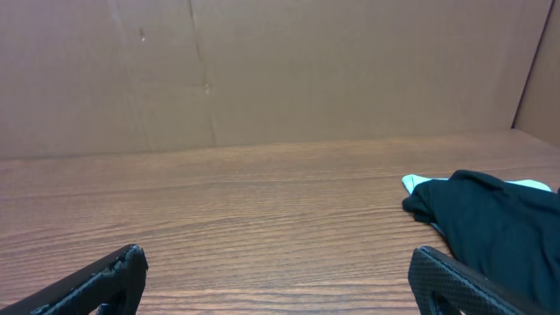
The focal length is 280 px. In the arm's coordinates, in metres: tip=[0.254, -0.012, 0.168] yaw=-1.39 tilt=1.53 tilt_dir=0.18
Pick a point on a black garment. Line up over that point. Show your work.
Black garment: pixel (494, 215)
Going straight down, the gripper lands: below the picture
Gap right in the picture ≈ 0.241 m
Gap up in the picture ≈ 0.190 m
Picture right, in the arm's axes = (cos(yaw), sin(yaw)) = (cos(-1.39), sin(-1.39)) = (0.180, -0.984)
Picture up, in the arm's axes = (-sin(yaw), cos(yaw)) = (0.984, 0.180)
Move = gap right * picture right + gap up * picture up = 0.241 * (0.180, -0.984) + 0.190 * (0.984, 0.180) = (0.230, -0.203) m
Goal = tip + move = (0.254, -0.012) + (0.230, -0.203) = (0.484, -0.215) m
Distance to move = sqrt(0.230^2 + (-0.203)^2) = 0.307 m
Lined up before moving (within 0.02 m)? 0.307 >= 0.02, so no
